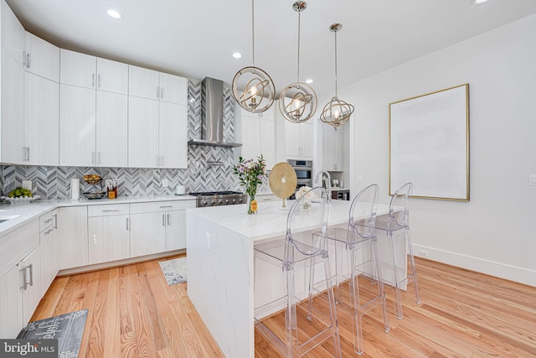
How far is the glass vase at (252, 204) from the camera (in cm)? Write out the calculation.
Edges: (253, 194), (252, 214)
Actual size ≈ 17.0 cm
Apparent size = sqrt((253 - 252)^2 + (214 - 194)^2) = 20 px
Focal length ≈ 230 px
Depth = focal length * actual size / apparent size = 230 * 17.0 / 20 = 195.5 cm
